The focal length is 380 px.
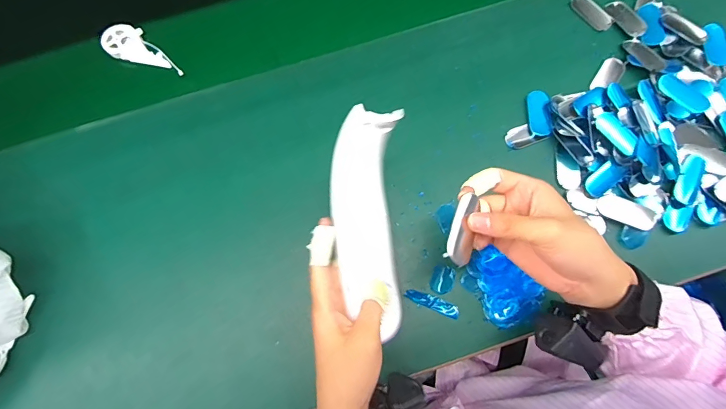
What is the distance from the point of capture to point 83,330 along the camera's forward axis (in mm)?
407

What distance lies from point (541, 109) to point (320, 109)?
0.856 feet

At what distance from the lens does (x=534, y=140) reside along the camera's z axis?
1.456ft

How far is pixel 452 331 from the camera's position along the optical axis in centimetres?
39.6

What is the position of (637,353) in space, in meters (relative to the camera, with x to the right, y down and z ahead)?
(0.225, 0.122, 0.315)

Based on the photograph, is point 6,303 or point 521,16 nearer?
point 6,303

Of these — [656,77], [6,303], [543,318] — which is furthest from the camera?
[656,77]

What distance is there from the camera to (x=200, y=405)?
39.2 cm

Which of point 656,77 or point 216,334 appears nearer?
point 216,334

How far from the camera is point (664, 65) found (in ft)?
1.451

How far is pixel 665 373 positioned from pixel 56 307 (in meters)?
0.589

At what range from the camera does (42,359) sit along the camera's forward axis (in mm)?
406

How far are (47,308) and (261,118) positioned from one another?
0.313m

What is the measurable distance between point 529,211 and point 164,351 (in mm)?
381

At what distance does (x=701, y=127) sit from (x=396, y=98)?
0.349 meters

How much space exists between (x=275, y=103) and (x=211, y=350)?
0.285 metres

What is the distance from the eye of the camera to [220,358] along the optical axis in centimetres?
39.7

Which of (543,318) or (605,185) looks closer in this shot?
(543,318)

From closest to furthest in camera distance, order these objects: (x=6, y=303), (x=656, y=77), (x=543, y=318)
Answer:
(x=543, y=318)
(x=6, y=303)
(x=656, y=77)

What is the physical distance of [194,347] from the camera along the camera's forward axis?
399 mm

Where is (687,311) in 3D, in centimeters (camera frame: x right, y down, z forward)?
(26.3, 8.7, 31.1)

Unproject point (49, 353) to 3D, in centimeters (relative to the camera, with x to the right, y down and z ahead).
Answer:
(-33.2, 15.8, 40.6)

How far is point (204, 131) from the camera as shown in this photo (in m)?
0.448
